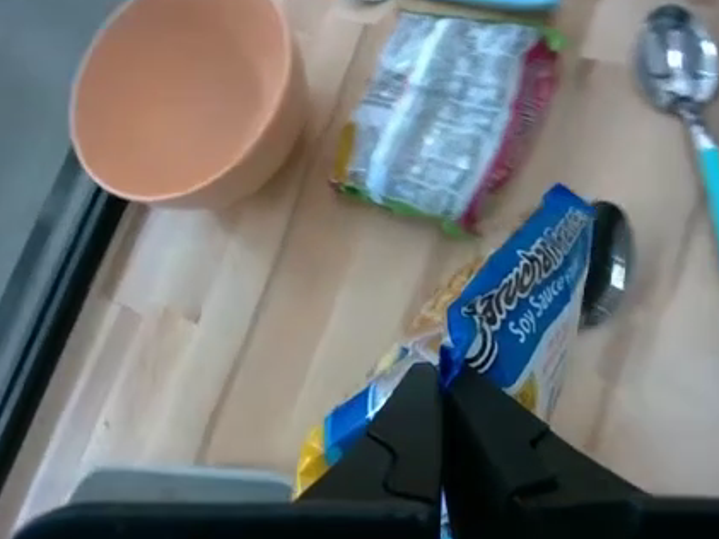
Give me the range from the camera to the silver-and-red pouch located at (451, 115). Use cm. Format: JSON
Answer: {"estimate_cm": 30.3}
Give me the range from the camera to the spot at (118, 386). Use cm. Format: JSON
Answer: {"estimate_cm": 38.1}
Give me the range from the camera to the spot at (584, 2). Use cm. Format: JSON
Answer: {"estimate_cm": 33.4}
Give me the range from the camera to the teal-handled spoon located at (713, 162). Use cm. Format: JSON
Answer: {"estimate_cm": 27.7}
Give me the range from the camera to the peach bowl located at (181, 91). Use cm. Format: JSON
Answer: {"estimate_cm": 38.6}
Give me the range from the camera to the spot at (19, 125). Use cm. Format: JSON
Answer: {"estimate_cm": 182.2}
